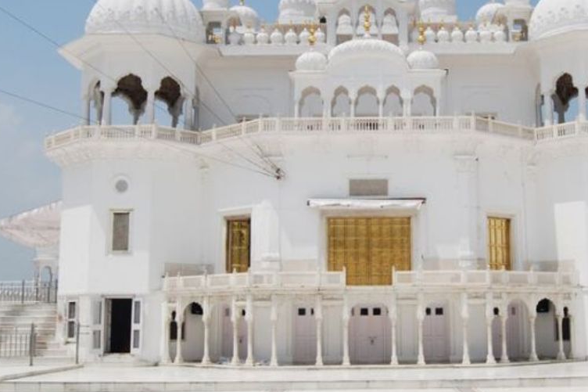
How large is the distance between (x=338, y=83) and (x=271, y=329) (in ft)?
28.4

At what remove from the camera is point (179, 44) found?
34980mm

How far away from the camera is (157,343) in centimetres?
3283

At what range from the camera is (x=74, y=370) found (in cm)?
2827

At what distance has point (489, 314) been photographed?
29083mm

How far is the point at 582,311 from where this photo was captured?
31.5 m

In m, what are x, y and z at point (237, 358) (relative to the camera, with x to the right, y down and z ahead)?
(-1.76, 5.09, 30.43)

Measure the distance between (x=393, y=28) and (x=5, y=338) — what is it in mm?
17568

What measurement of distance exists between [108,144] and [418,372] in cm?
1401

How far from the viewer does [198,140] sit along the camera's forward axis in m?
34.6

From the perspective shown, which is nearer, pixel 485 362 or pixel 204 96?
pixel 485 362

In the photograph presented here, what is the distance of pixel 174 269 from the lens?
3334cm

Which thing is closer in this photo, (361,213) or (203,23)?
(361,213)

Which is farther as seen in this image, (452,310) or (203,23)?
(203,23)

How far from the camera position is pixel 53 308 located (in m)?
35.0

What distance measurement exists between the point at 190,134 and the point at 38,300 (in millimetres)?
9711

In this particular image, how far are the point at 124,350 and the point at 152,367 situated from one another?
306 cm

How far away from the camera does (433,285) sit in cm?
2902

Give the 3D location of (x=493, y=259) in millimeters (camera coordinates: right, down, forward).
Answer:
(6817, 2166, 32588)

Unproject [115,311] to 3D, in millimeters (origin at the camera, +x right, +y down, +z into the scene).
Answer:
(-6178, 3974, 33851)

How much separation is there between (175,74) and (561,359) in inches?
661
